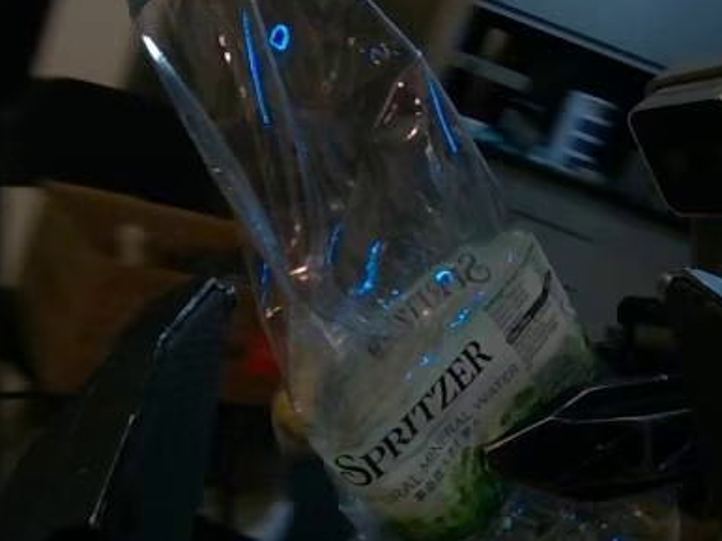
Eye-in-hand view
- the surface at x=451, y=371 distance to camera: 0.146 m
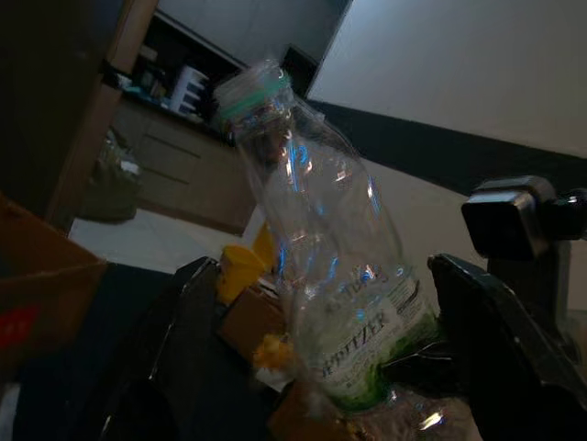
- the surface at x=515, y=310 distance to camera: 0.077 m
